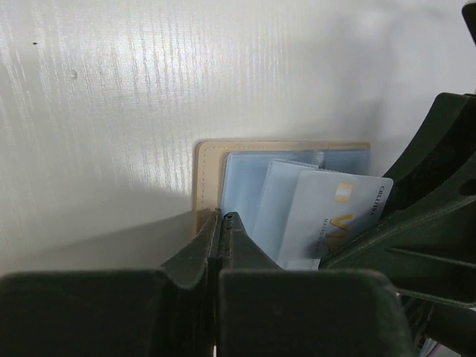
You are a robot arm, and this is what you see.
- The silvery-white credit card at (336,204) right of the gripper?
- Yes
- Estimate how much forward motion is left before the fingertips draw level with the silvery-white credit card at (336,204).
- ~0.7 cm
